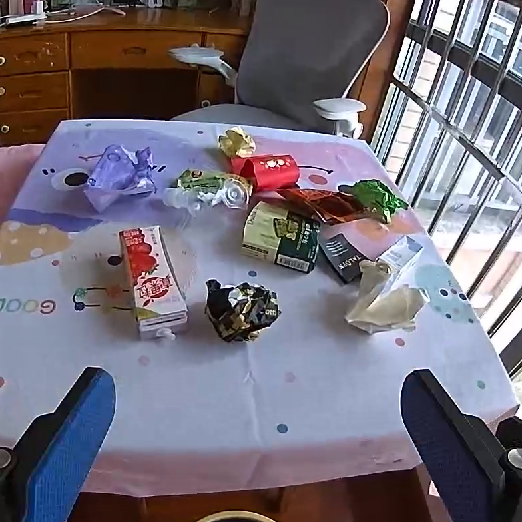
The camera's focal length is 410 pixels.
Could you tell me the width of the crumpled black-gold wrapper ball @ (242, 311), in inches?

About 3.1 in, judging by the image.

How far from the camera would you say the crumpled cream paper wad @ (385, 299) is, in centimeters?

Roughly 45.3 cm from the viewpoint.

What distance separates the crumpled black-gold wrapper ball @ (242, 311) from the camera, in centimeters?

Its depth is about 41.3 cm.

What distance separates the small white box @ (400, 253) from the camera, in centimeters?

It's roughly 54.3 cm from the lens.

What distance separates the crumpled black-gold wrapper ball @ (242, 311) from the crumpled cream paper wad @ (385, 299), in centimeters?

Straight line: 16.9 cm.

